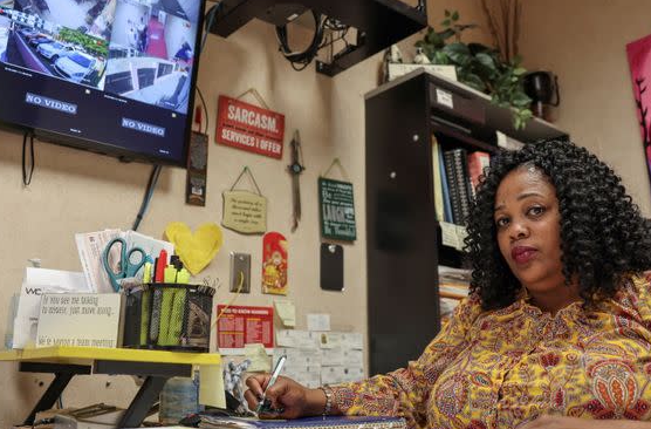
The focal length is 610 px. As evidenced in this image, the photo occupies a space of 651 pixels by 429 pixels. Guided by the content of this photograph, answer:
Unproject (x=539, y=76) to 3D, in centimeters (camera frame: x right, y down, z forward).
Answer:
(98, -63, 275)

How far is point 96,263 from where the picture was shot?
127cm

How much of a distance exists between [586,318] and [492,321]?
23cm

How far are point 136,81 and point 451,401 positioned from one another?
117cm

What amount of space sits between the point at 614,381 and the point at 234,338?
1.06 metres

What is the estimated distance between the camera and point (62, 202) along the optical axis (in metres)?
1.61

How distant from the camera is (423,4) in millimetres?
1898

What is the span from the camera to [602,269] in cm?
122

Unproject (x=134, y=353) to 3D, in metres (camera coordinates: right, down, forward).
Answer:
(-0.30, 0.22, 0.97)

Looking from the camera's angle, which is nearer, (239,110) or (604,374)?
(604,374)

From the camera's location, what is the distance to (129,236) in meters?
1.28

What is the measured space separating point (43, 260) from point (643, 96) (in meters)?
2.28

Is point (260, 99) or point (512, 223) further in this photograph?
point (260, 99)

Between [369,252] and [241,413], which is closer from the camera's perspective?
[241,413]

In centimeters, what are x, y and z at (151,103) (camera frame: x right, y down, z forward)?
(-48, -30, 171)

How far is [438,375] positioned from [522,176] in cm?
50

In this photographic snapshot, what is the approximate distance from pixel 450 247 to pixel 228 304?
0.76 m

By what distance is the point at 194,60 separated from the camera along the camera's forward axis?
1.81 meters

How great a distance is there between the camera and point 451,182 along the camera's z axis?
2.16 metres

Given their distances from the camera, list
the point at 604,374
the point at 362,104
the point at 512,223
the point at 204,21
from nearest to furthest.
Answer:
1. the point at 604,374
2. the point at 512,223
3. the point at 204,21
4. the point at 362,104

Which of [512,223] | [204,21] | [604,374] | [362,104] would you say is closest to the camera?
[604,374]

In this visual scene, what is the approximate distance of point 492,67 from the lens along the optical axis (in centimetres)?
239

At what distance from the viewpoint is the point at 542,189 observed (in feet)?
4.40
